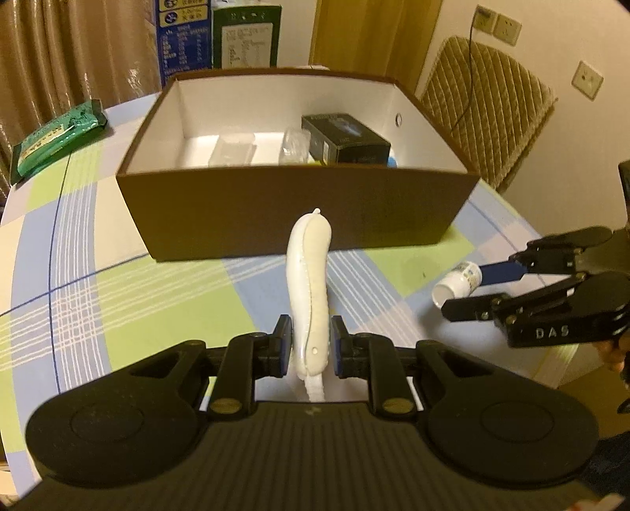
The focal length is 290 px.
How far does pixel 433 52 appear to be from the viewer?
79.9cm

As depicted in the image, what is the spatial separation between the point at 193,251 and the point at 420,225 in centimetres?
24.1

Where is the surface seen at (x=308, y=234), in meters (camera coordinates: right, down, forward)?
(-0.004, -0.011, 0.144)

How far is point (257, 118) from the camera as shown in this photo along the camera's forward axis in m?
0.415

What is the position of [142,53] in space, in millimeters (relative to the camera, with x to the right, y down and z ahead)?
(-459, -543, 539)

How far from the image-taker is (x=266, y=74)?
356 mm

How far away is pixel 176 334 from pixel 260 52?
475 millimetres

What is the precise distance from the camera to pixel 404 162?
407 mm

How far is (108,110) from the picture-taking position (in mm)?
454

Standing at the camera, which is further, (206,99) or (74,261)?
(206,99)

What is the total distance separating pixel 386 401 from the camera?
0.207ft

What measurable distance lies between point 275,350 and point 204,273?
0.697ft

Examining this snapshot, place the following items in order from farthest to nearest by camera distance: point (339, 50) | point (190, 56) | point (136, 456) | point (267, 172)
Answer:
point (339, 50)
point (190, 56)
point (267, 172)
point (136, 456)

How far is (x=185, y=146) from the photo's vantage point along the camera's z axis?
39.9 centimetres

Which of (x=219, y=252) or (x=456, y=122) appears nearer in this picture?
(x=219, y=252)

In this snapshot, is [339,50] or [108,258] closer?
[108,258]

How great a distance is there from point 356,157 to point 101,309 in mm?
345

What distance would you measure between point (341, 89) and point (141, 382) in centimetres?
45.1

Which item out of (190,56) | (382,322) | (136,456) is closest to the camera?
(136,456)

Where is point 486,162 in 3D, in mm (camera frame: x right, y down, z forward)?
(562, -310, 818)

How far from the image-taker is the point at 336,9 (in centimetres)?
60.7

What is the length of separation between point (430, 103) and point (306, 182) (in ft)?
3.055

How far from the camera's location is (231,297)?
27.6 centimetres
